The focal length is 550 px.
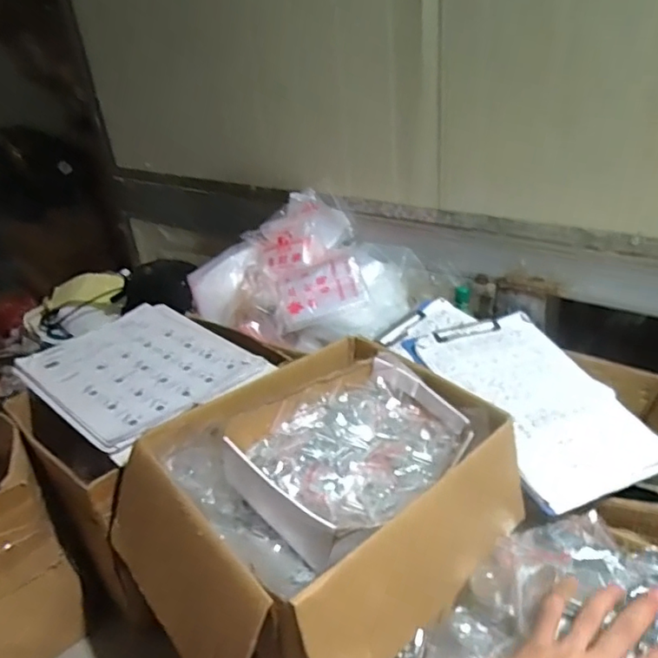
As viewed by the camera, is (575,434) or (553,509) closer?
(553,509)

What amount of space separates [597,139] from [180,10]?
0.90 metres

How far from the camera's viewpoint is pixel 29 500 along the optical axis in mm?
591

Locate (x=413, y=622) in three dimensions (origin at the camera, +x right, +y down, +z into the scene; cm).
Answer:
(7.6, 26.5, 49.6)

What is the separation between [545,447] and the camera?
25.79 inches

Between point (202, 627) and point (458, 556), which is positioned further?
point (458, 556)

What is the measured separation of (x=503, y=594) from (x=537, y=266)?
475 mm

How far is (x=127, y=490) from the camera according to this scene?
1.825ft

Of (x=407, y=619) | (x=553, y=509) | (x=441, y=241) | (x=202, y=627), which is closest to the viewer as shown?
(x=202, y=627)

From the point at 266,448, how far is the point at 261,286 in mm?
354

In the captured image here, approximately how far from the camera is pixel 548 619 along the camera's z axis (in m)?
0.45

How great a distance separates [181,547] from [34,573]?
0.849 ft

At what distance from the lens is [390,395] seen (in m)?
0.66

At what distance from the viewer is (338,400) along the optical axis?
64.0cm

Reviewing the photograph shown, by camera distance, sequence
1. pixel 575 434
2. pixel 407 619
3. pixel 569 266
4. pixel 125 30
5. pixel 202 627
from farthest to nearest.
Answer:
pixel 125 30 → pixel 569 266 → pixel 575 434 → pixel 407 619 → pixel 202 627

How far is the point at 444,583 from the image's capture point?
1.720 ft

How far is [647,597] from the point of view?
455mm

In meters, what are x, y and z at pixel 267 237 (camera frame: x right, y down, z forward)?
(-0.107, -0.161, 0.964)

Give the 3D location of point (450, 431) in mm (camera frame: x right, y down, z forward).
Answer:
(133, 113, 605)

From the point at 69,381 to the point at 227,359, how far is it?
0.660 ft

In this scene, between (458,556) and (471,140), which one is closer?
(458,556)

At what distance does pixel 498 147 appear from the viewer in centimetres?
77.9

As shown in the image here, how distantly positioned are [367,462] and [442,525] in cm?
10.0
